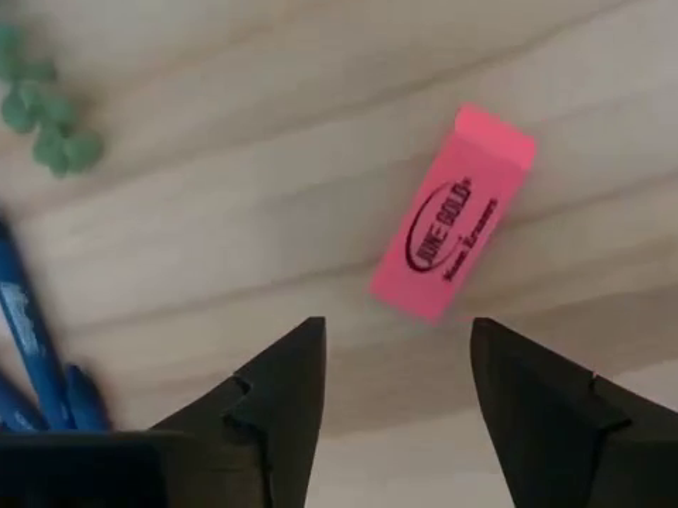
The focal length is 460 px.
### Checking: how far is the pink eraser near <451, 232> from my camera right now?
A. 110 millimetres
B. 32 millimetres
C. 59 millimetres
A.

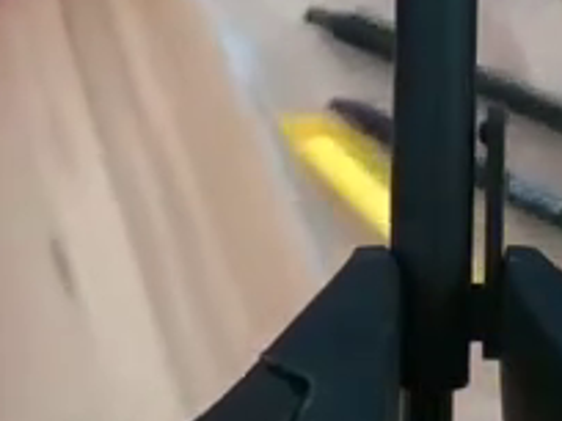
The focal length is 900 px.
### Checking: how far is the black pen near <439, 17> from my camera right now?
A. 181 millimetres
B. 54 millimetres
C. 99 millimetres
C.

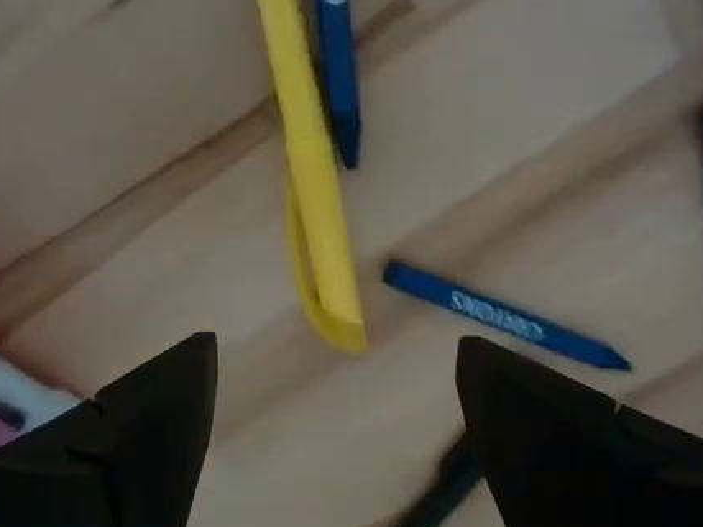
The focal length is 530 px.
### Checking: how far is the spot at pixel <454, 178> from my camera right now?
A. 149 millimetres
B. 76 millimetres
A.

